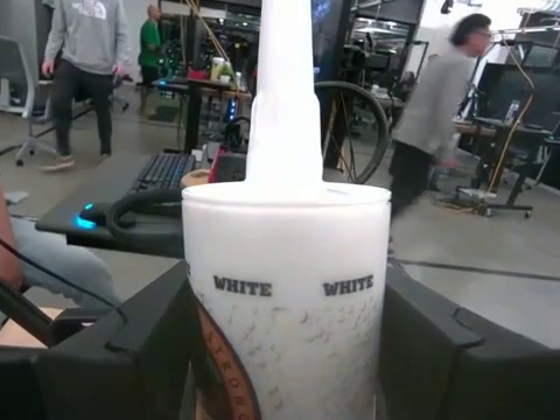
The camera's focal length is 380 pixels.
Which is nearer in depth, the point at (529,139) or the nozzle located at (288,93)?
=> The nozzle located at (288,93)
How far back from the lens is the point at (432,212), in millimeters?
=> Approx. 4146 millimeters
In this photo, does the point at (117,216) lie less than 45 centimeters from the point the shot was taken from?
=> No
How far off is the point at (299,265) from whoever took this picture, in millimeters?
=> Approx. 72 millimeters
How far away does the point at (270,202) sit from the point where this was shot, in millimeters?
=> Approx. 72 millimeters
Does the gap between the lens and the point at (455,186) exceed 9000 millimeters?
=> No
